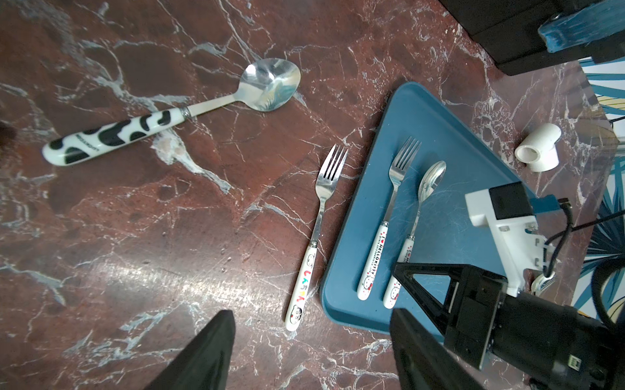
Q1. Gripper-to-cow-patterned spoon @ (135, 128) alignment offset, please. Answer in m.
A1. left: 0.123 metres, then up: 0.058 metres

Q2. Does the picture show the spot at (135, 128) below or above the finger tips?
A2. above

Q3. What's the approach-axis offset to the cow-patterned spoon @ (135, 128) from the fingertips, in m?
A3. 0.092 metres

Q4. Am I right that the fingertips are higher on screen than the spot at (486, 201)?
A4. no

